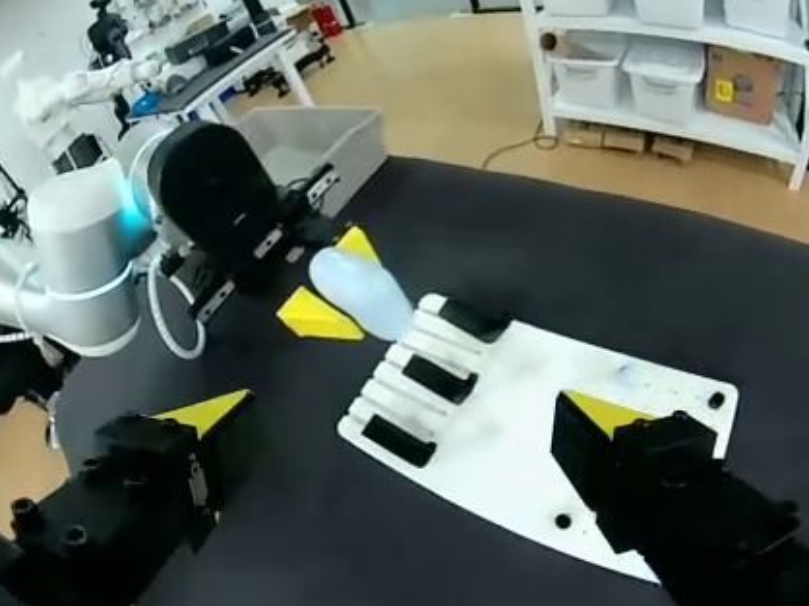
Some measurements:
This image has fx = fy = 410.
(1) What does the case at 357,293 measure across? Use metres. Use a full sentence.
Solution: Side to side, the width of the case at 357,293 is about 0.028 m.
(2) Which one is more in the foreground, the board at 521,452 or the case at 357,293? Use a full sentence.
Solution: The nearer to the camera, of the board at 521,452 and the case at 357,293, is the case.
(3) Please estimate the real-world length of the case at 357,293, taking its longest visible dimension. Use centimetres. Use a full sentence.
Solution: In real life, the case at 357,293 is about 5.4 cm long.
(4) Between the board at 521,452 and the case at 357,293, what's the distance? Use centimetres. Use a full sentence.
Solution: A straight line from the board at 521,452 to the case at 357,293 would be 18.5 cm long.
